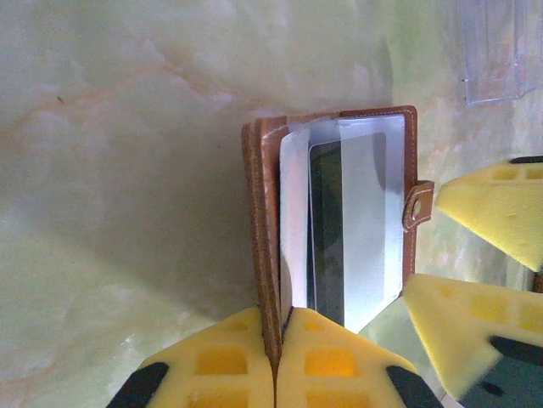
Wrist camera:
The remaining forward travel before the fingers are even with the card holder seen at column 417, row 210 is 8.1 cm.
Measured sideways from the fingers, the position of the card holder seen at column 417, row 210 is 7.3 cm right.
